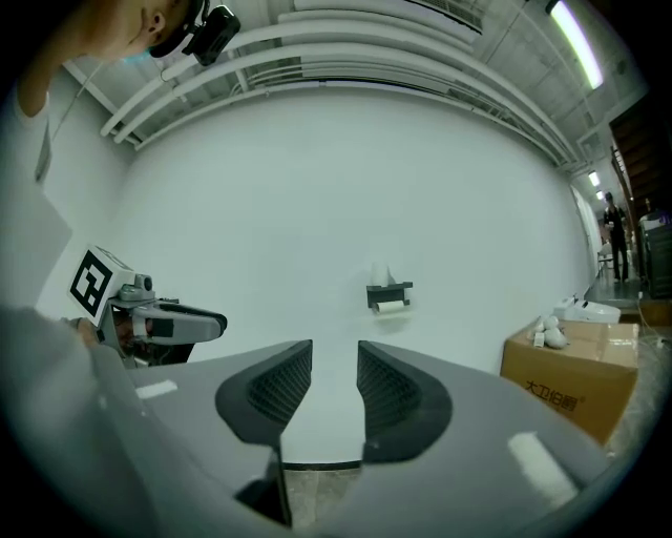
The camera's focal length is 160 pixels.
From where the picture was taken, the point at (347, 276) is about 670mm away.
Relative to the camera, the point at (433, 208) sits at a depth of 730mm.
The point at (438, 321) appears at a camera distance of 658mm.
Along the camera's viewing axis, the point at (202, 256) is 658mm out.
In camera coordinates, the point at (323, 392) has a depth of 598mm.
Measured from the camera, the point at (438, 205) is 734mm away.
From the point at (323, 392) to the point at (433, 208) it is 1041mm.
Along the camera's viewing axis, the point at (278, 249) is 673mm out.
